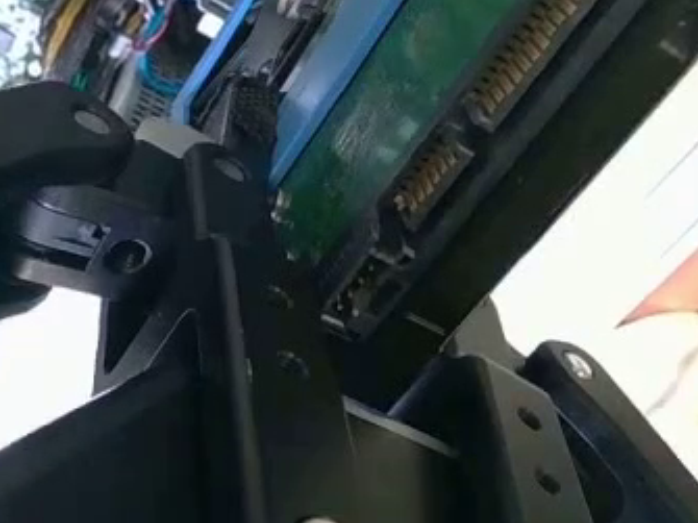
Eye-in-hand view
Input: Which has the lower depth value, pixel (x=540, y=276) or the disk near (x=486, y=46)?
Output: The disk near (x=486, y=46)
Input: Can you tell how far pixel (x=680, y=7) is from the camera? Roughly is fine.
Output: 9 centimetres
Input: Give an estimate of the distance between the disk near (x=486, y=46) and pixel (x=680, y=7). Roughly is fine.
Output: 2 centimetres
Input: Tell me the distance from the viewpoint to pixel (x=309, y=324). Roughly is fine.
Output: 9 centimetres
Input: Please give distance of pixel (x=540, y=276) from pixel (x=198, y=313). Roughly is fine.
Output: 47 centimetres
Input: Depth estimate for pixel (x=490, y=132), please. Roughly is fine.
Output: 10 centimetres
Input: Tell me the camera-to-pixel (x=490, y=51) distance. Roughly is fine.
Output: 10 centimetres
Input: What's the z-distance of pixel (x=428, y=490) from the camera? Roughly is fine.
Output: 9 centimetres
